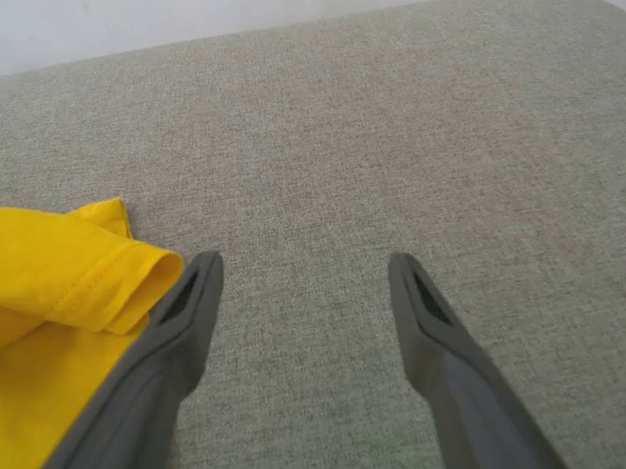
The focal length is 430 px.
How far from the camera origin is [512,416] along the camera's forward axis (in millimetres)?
68

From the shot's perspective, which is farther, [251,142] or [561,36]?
[561,36]

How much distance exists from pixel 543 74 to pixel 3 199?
298 millimetres

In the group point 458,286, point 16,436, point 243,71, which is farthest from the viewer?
point 243,71

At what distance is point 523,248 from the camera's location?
0.171 meters

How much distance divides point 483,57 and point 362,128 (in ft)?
0.347

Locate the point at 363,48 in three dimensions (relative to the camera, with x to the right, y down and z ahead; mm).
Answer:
(33, -123, 282)

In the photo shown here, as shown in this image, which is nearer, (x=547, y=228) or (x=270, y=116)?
(x=547, y=228)

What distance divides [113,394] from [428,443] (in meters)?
0.098

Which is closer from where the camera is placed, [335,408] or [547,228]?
[335,408]

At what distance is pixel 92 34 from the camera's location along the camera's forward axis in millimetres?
421

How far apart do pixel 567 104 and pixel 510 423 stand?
218mm

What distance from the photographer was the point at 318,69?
0.874 feet

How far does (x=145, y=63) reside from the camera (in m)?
0.299

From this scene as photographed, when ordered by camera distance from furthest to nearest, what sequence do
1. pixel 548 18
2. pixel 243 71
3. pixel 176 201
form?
pixel 548 18 → pixel 243 71 → pixel 176 201

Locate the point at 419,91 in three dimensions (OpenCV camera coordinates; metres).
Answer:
(0.060, -0.080, 0.241)

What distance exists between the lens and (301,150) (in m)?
0.213

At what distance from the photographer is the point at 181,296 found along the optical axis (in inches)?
3.57

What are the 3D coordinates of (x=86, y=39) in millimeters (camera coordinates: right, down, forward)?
(-231, -199, 425)

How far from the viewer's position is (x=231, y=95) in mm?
252

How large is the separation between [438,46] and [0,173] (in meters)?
0.267

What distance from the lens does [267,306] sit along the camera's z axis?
160 mm

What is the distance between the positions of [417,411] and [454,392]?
2.67 inches
